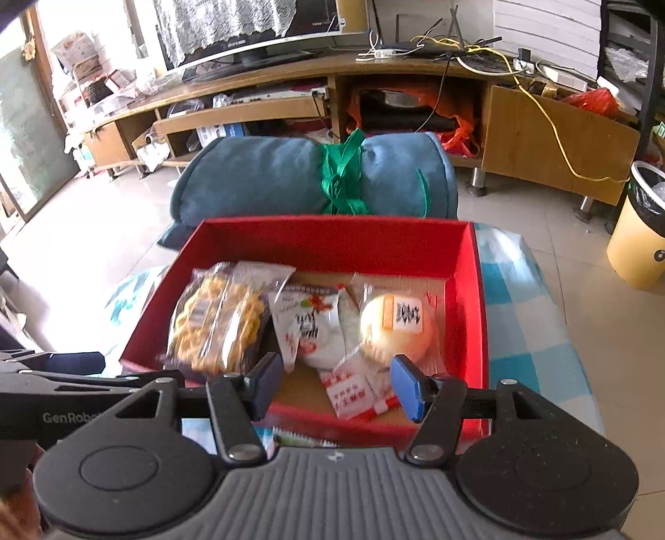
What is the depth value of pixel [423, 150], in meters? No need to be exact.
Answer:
0.37 m
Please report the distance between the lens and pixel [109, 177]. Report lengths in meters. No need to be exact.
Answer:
1.44 m
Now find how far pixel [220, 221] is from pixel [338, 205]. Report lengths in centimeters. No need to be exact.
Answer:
13 cm
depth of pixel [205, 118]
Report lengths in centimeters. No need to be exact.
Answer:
82 cm
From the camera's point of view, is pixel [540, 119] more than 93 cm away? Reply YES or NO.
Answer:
NO
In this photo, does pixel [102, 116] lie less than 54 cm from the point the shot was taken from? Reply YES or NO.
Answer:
NO
